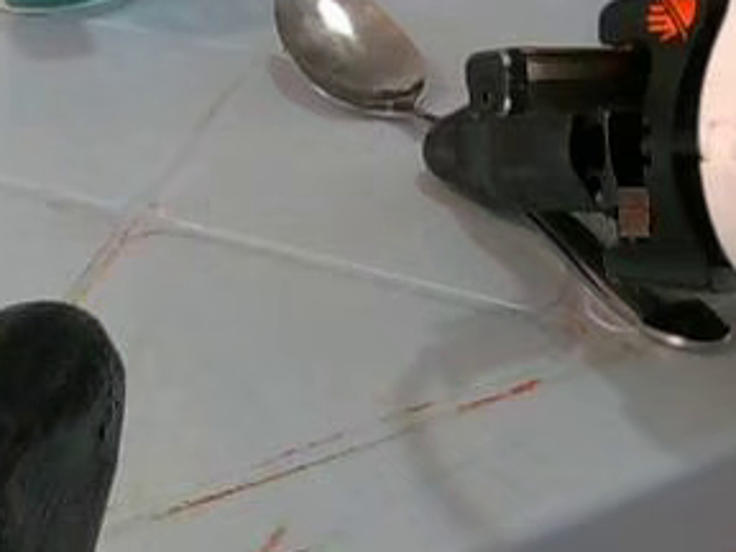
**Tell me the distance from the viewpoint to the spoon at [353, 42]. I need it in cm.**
Looks like 31.7 centimetres.

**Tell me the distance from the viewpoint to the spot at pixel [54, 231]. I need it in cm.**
Looks like 25.0 centimetres.

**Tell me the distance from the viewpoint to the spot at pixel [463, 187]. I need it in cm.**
Looks like 26.8 centimetres.

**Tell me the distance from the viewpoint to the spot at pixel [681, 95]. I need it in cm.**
Looks like 18.3 centimetres.

